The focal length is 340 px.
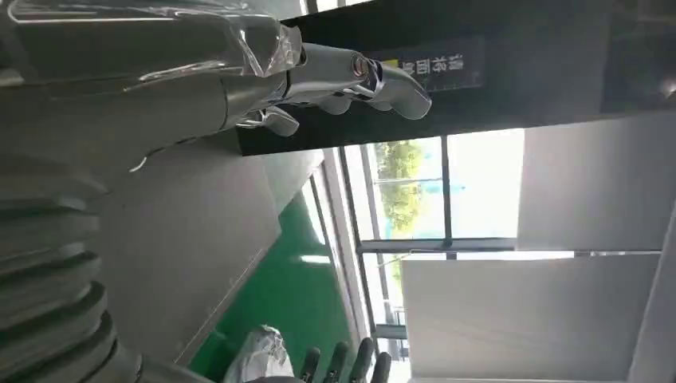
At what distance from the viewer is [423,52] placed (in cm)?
34.7

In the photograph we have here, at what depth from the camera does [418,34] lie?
34.3cm

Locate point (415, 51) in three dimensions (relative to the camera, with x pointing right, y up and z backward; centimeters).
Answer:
(7.4, 14.6, -34.9)

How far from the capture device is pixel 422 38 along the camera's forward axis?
343 millimetres

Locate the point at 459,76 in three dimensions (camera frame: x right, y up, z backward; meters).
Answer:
(0.118, 0.119, -0.348)

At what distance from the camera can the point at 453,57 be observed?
34.3 cm

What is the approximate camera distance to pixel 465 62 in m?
0.342

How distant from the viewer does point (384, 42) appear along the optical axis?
35.3cm

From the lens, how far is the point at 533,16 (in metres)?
0.314

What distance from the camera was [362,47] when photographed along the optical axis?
0.360m

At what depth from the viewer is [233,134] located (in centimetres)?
45.3
